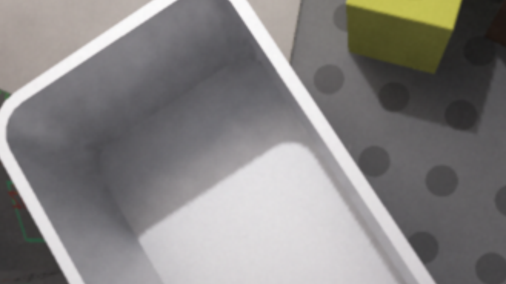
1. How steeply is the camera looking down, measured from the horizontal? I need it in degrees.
74
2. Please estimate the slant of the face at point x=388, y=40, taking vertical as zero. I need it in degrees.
0
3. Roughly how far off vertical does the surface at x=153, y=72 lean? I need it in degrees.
0
